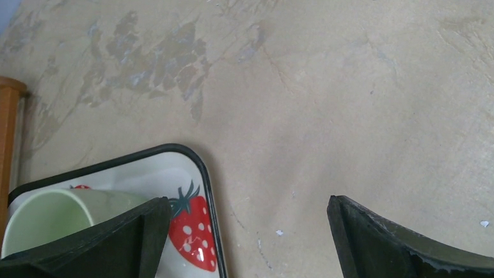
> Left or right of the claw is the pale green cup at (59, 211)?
Hmm, left.
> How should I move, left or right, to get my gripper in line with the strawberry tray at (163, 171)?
That's left.
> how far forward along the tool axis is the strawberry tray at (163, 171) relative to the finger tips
4 inches from the fingertips.
